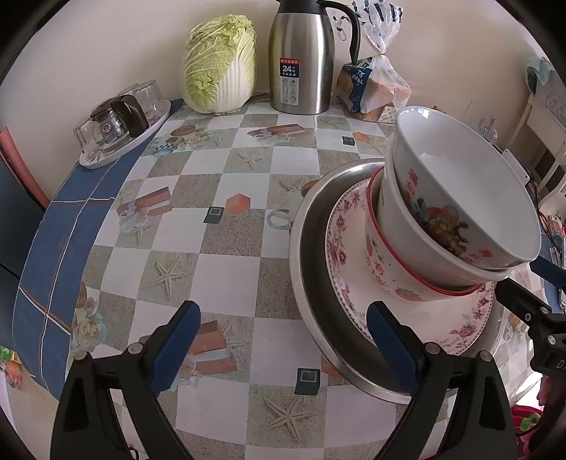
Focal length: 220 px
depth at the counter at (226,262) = 21.6 cm
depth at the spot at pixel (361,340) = 12.4 cm
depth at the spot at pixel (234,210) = 24.9 cm
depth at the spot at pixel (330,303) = 13.9 cm
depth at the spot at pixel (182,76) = 27.9 cm
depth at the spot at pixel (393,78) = 27.6 cm
